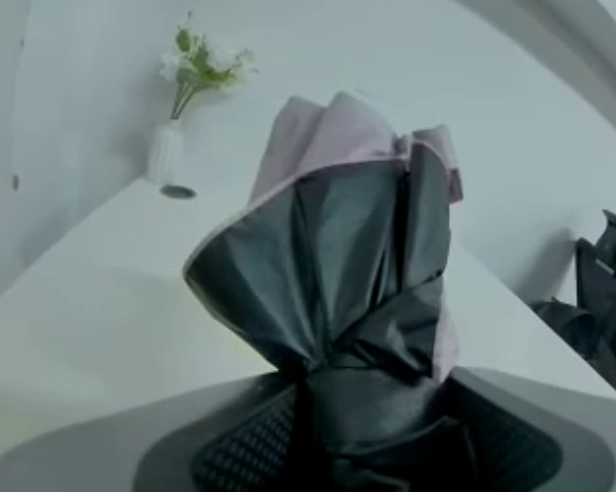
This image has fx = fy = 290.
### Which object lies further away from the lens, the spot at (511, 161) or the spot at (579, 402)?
My answer is the spot at (511, 161).

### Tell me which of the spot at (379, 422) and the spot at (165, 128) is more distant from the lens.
My answer is the spot at (165, 128).

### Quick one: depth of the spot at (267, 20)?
Its depth is about 49.2 centimeters.

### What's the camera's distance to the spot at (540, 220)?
About 77.5 centimeters from the camera.

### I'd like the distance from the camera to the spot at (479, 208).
It's about 73.0 centimeters away.

